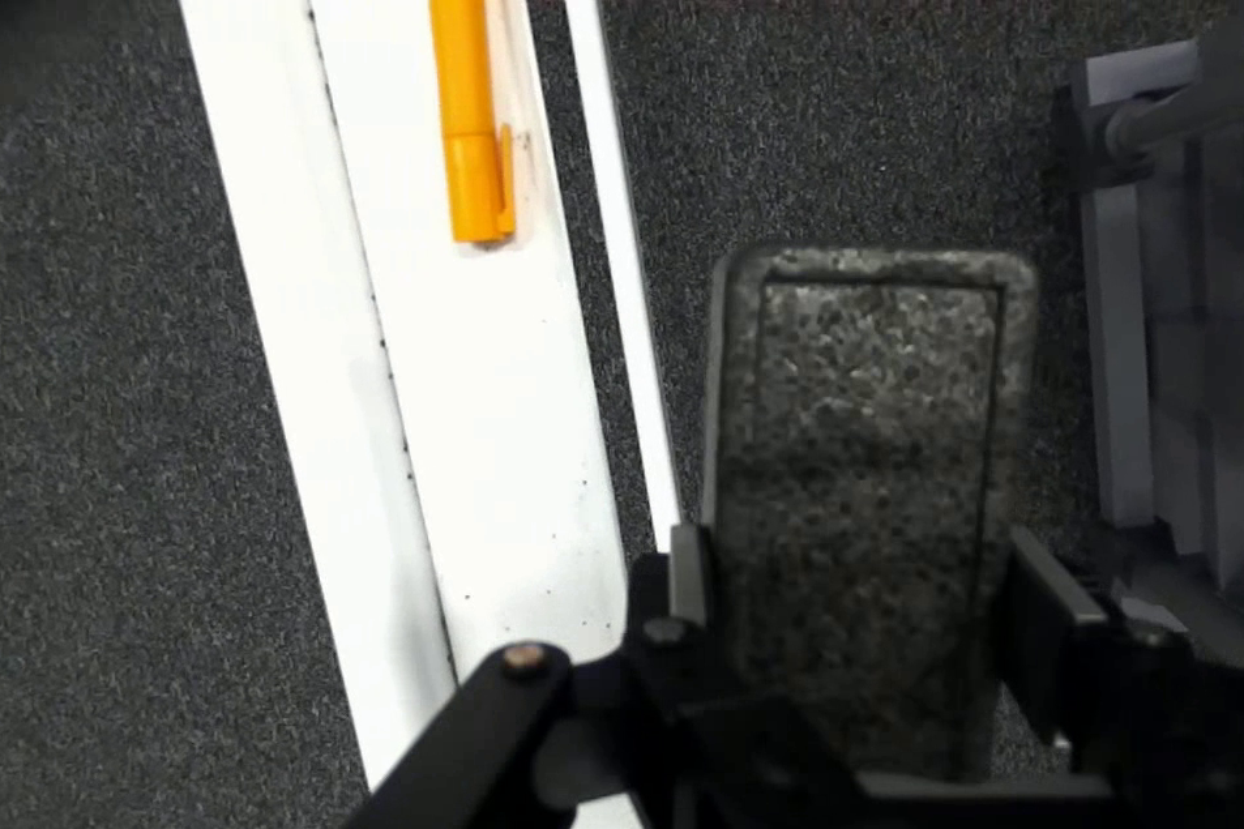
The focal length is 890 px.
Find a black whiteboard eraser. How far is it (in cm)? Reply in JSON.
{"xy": [872, 457], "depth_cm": 15.0}
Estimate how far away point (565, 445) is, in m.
0.286
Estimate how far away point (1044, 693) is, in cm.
13.8
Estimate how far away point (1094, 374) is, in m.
0.954
